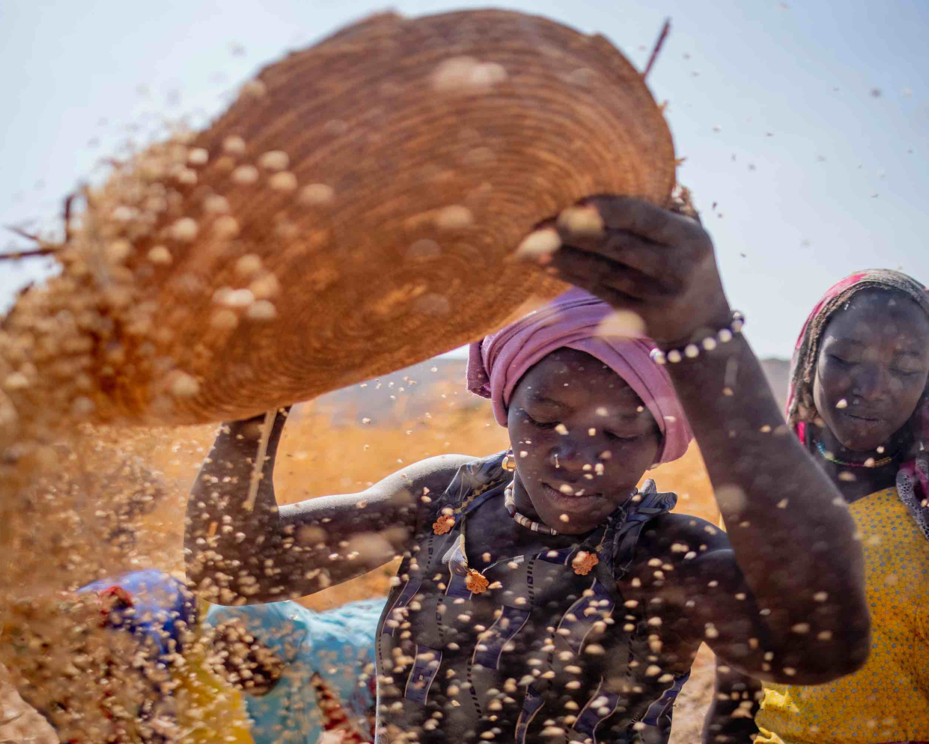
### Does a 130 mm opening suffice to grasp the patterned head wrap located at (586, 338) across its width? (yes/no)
no

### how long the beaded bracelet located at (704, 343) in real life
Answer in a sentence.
It's 69 mm long.

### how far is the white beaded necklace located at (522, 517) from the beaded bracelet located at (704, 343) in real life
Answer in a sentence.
It comes to 400 mm.

